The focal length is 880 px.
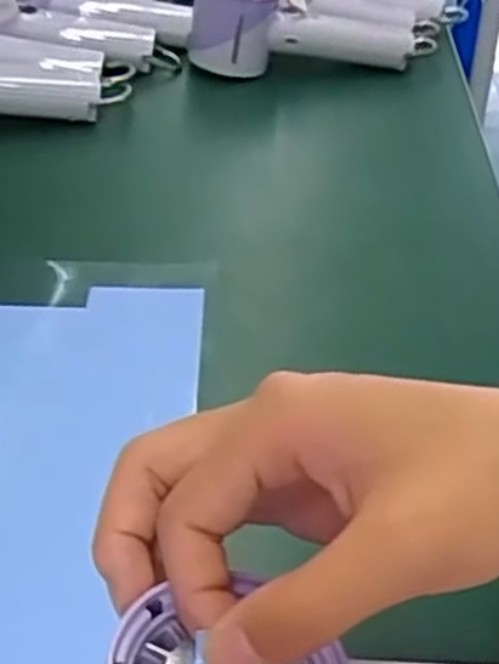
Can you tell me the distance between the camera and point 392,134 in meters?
0.67

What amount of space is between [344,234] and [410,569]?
358 millimetres

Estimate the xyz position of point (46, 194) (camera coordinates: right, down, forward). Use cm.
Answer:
(-12.5, -8.3, 56.0)

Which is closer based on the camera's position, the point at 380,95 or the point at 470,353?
the point at 470,353

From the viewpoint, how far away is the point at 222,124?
66.5 cm

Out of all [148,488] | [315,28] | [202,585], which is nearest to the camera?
[202,585]

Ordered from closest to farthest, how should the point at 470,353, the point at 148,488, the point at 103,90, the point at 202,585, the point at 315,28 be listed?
the point at 202,585, the point at 148,488, the point at 470,353, the point at 103,90, the point at 315,28

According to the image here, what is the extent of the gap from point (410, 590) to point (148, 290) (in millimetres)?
293

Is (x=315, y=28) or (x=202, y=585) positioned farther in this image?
(x=315, y=28)

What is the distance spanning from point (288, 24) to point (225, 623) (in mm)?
578

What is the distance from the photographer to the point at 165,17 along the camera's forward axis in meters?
0.75

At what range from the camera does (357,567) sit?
0.662 feet

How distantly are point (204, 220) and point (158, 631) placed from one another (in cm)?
33.3

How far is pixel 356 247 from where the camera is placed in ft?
1.75

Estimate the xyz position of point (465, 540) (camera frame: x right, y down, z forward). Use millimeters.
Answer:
(52, 50, 206)

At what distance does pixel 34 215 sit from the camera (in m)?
0.54

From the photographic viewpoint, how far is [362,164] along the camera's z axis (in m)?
0.62

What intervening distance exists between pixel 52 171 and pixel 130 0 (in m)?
0.25

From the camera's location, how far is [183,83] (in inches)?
27.81

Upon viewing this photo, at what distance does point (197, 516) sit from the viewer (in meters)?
0.22

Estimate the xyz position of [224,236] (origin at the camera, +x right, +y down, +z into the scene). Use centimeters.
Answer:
(-1.5, -5.5, 52.1)

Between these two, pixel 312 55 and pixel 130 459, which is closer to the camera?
pixel 130 459
